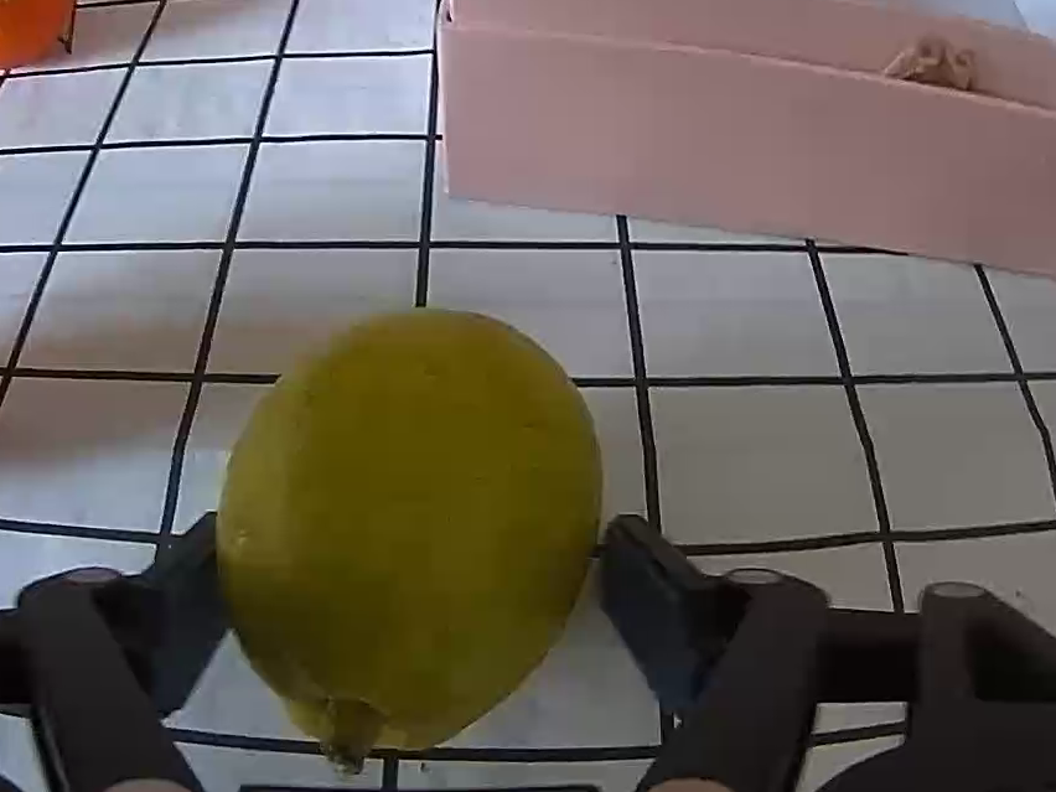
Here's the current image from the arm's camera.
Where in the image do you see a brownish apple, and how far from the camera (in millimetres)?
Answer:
not found
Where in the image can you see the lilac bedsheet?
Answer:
lilac bedsheet not found
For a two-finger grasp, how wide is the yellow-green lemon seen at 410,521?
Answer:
55 millimeters
